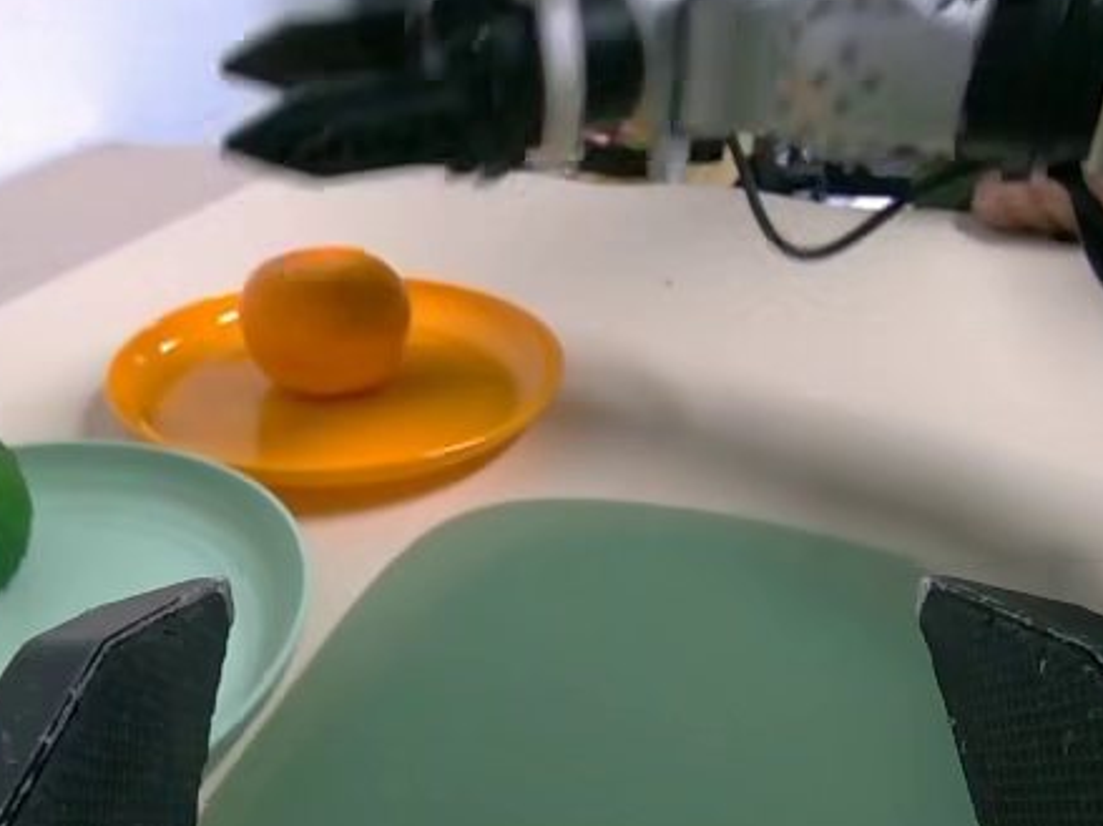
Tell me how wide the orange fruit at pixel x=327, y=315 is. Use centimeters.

Just about 7.2 centimeters.

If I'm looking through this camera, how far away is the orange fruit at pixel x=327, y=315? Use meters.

The depth is 0.407 meters.

